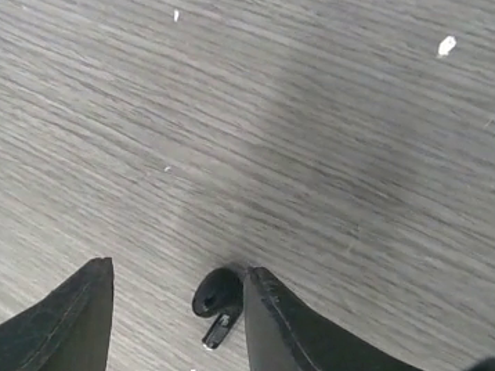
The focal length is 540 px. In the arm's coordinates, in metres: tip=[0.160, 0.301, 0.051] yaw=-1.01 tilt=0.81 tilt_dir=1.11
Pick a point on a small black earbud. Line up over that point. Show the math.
Small black earbud: at (219, 294)
Going straight down, the gripper lands at: (230, 251)
Offset right in the image ≈ -0.002 m
Offset up in the image ≈ -0.014 m
Image right, in the arm's axes = (cos(yaw), sin(yaw)) = (cos(-1.01), sin(-1.01)) = (0.532, -0.847)
Image up, in the arm's axes = (-sin(yaw), cos(yaw)) = (0.847, 0.532)
Move = offset right · image right + offset up · image up = -0.002 · (0.532, -0.847) + (-0.014) · (0.847, 0.532) = (-0.013, -0.006) m
New position = tip + move = (0.160, 0.301) + (-0.013, -0.006) = (0.147, 0.295) m
Distance to move = √((-0.013)² + (-0.006)²) = 0.014 m
Already lined up (within 0.02 m)? 0.014 < 0.02, so yes
